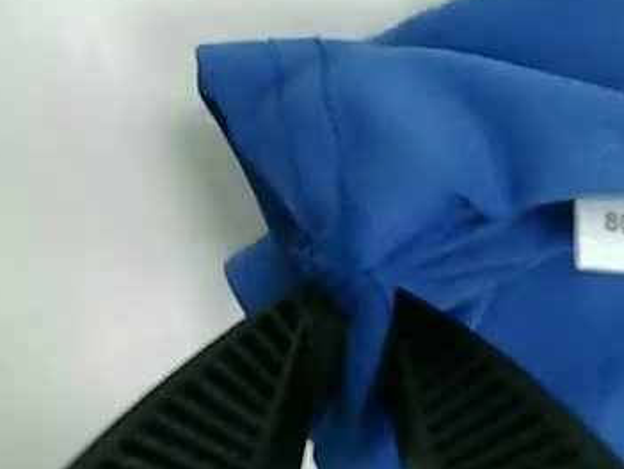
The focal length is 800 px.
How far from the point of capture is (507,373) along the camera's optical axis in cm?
10.5

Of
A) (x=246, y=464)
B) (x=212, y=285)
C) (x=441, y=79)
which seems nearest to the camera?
(x=246, y=464)

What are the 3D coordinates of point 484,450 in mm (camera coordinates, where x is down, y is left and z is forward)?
(25, -20, 93)

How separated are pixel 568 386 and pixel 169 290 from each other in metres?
0.084

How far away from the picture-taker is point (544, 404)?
0.098 metres

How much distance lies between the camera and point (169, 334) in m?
0.179

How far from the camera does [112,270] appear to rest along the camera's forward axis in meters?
0.176

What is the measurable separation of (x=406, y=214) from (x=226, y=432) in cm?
4.3

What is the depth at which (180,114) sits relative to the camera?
0.535ft

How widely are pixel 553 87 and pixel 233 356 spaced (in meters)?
0.064

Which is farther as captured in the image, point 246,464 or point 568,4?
point 568,4

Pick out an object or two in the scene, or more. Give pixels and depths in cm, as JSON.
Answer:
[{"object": "small white tag", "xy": [617, 228], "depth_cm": 13.2}]

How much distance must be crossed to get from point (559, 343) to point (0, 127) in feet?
0.393

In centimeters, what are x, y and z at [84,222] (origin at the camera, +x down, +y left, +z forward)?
(-0.3, 4.7, 17.4)

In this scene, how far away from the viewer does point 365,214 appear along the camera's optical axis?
0.122m

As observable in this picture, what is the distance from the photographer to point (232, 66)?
0.123 metres

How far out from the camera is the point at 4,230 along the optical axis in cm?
17.8

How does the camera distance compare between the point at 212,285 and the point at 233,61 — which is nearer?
the point at 233,61
